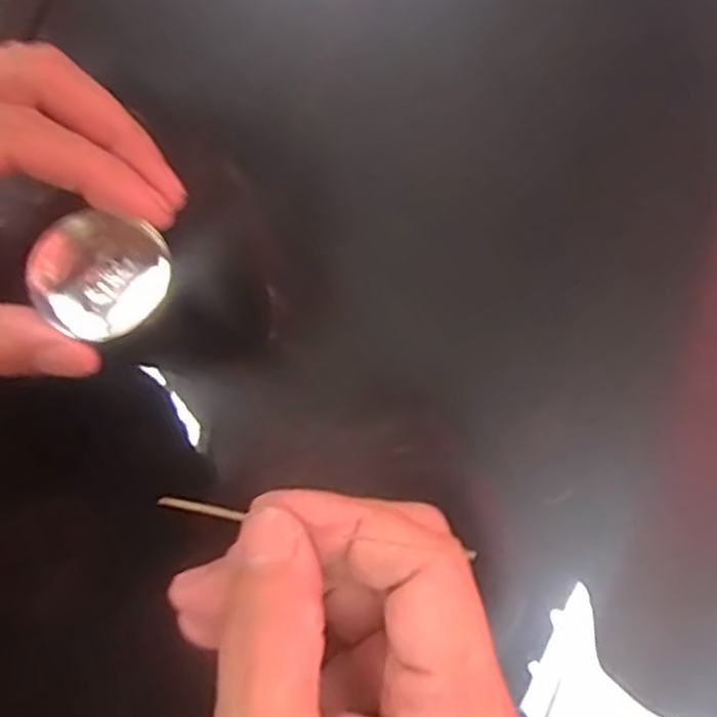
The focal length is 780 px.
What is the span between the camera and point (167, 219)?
0.24 metres

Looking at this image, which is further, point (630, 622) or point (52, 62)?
point (630, 622)

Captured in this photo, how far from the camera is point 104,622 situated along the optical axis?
432 mm

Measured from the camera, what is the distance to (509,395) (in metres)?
2.13

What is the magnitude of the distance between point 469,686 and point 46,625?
326 mm

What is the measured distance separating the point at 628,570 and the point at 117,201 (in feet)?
8.79

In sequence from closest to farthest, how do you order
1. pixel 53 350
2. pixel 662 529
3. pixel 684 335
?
pixel 53 350 < pixel 684 335 < pixel 662 529

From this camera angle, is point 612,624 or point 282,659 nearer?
point 282,659

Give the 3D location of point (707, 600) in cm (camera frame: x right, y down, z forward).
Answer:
(108.5, 75.4, 238.8)

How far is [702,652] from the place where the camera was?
2332 millimetres

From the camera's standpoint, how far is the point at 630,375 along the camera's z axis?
7.766 feet

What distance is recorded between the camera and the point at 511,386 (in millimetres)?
2102

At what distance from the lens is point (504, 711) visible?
17.1cm

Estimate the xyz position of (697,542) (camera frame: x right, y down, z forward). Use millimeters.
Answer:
(1092, 593, 2477)

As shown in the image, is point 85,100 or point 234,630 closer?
point 234,630

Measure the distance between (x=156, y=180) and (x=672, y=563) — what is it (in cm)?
261.1

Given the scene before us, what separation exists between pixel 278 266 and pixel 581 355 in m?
2.05

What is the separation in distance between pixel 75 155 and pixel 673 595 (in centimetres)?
261.2

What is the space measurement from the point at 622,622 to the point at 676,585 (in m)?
0.22

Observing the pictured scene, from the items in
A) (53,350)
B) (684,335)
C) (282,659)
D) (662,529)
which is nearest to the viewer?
(282,659)

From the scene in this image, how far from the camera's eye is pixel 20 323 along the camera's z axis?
0.22 m

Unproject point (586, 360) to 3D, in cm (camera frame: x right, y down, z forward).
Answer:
(68.1, 0.5, 230.8)

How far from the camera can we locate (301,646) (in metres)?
0.17
